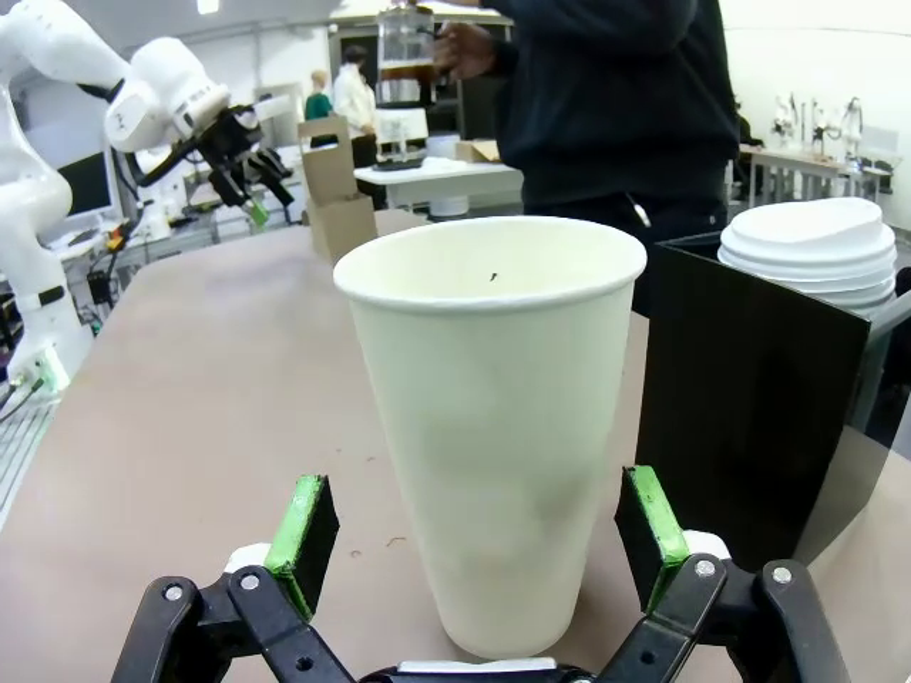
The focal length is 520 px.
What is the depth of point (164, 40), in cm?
57.9
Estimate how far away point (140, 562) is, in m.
0.25
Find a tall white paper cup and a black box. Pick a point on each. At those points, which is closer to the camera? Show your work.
Tall white paper cup: at (491, 429), depth ≈ 12.6 cm
Black box: at (748, 386), depth ≈ 18.9 cm
Comparison: 12.6 < 18.9
Closer: tall white paper cup
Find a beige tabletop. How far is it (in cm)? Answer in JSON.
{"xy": [187, 429], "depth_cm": 38.1}
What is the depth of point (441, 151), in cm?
480.1
